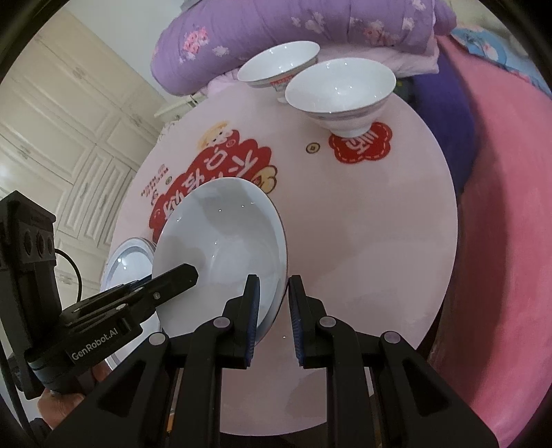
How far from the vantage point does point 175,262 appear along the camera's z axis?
152mm

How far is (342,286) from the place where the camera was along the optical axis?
162mm

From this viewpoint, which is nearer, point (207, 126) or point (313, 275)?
point (313, 275)

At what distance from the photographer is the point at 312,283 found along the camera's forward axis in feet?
0.57

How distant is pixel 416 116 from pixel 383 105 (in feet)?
0.26

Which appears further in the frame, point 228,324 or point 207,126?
point 207,126

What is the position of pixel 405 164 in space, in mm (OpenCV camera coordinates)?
(130, -61, 170)

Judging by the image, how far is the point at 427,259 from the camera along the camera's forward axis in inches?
5.31

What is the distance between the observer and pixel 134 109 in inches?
56.53

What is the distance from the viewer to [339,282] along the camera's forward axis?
6.44 inches

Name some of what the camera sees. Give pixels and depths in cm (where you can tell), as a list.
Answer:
- grey-rimmed plate (128, 258): 26.1 cm
- pink blanket (500, 241)

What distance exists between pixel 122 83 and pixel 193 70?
60.10 inches

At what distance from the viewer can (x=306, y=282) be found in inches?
6.97

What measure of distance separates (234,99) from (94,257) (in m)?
1.90

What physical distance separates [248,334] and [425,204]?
17.3 centimetres

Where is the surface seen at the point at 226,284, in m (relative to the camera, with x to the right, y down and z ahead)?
(-0.034, 0.043, 0.154)

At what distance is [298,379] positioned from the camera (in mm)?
146

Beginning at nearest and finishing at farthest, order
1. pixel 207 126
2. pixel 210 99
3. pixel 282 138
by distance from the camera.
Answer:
pixel 282 138
pixel 207 126
pixel 210 99
